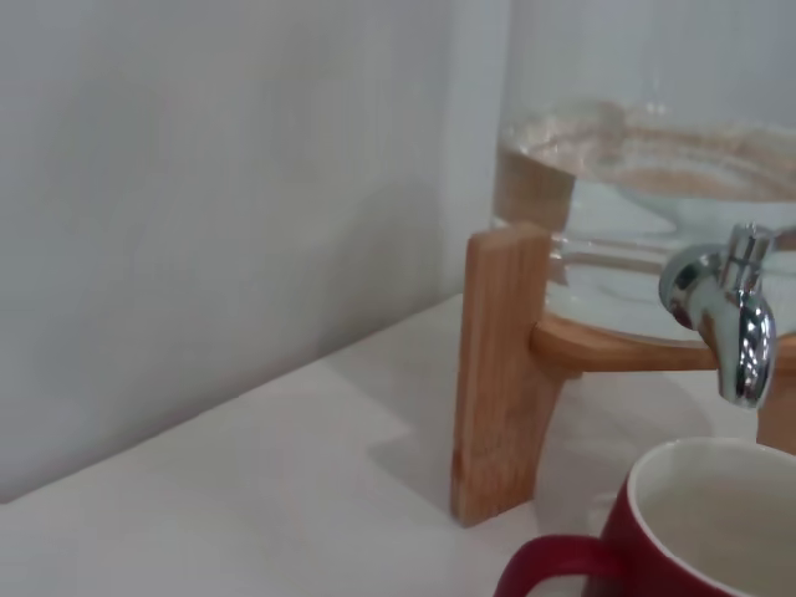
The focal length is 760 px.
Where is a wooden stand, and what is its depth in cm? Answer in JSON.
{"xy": [520, 353], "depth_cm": 32.0}
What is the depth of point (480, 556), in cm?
34.0
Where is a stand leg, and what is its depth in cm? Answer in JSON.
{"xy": [777, 416], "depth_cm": 34.6}
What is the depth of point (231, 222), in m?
0.400
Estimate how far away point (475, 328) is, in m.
0.304
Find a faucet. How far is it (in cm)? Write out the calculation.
Location: (712, 282)
Endpoints: (661, 298), (774, 318)
Size in pixels = sqrt((774 - 661)^2 + (318 - 298)^2) = 115 px
True size ≈ 4.1 cm
Distance = focal length * true size / size in pixels = 760 * 4.1 / 115 = 27.1 cm
